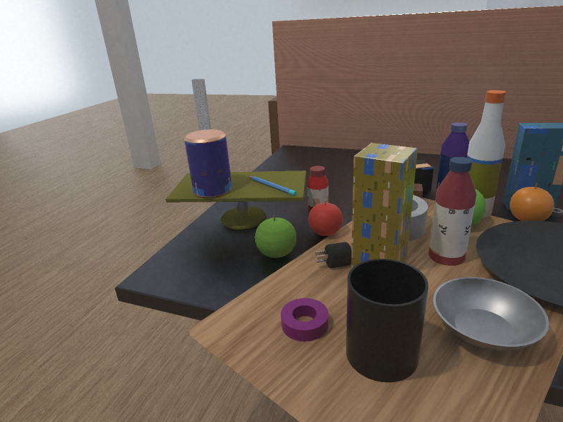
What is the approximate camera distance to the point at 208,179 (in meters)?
0.718

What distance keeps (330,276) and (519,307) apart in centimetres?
25.8

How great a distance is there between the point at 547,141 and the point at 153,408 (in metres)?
1.195

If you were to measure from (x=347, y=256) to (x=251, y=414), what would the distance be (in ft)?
2.416

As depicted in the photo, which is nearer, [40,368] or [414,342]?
[414,342]

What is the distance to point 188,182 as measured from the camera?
81.1 cm

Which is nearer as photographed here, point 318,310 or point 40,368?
point 318,310

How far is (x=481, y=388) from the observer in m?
0.437

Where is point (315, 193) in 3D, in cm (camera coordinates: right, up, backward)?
(6.8, 3.5, -80.9)

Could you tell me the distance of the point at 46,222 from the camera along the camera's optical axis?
2324 millimetres

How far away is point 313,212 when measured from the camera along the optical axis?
729mm

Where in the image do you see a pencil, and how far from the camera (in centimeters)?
(274, 185), 75.6 centimeters

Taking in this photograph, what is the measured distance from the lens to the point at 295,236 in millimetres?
675

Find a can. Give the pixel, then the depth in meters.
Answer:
(208,163), 0.705 meters

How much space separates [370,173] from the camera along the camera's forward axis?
565 mm

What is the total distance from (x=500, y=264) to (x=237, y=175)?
501mm

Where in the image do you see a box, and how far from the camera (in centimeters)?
(537,159), 74.4 centimeters

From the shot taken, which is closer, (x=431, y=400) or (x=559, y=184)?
(x=431, y=400)

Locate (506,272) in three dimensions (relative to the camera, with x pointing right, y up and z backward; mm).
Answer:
(334, -91, -597)

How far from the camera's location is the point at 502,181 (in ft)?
3.021

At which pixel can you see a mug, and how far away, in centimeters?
(384, 326), 41.5 centimeters
